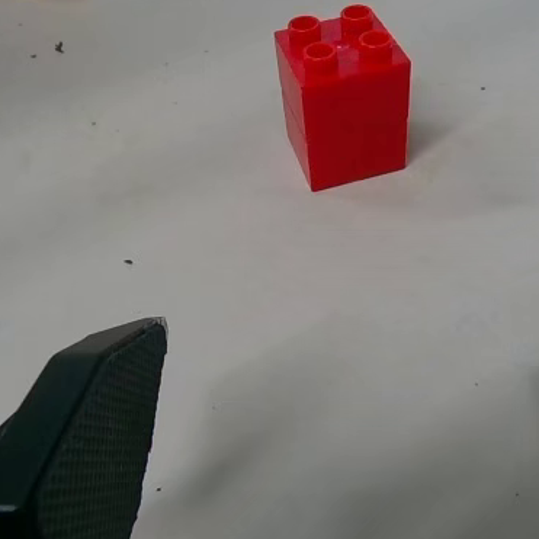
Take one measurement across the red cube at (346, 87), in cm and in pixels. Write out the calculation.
Actual size: about 4.7 cm
Edges: (332, 18), (366, 178)
Apparent size = sqrt((366 - 332)^2 + (178 - 18)^2) = 164 px
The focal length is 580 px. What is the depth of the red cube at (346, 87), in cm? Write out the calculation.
Distance = focal length * actual size / apparent size = 580 * 4.7 / 164 = 16.6 cm
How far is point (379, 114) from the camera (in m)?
0.158
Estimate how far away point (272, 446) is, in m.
0.116
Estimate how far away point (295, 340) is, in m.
0.133
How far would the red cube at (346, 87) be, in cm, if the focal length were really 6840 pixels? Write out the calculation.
Distance = focal length * actual size / apparent size = 6840 * 4.7 / 164 = 196.0 cm
